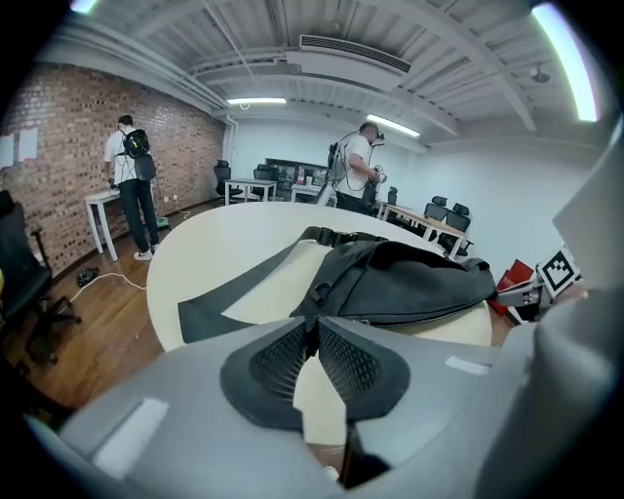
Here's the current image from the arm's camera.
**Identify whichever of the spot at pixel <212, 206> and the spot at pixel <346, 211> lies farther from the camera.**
The spot at pixel <212, 206>.

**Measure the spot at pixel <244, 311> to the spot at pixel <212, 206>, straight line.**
4050mm.

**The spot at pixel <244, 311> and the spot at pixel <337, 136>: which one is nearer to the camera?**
The spot at pixel <244, 311>.

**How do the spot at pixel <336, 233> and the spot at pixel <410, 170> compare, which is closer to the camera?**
The spot at pixel <336, 233>.

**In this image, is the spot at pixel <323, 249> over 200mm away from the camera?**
Yes.

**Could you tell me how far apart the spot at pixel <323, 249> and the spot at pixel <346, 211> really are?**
642mm.

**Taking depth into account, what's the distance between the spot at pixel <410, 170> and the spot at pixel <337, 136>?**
2412mm.

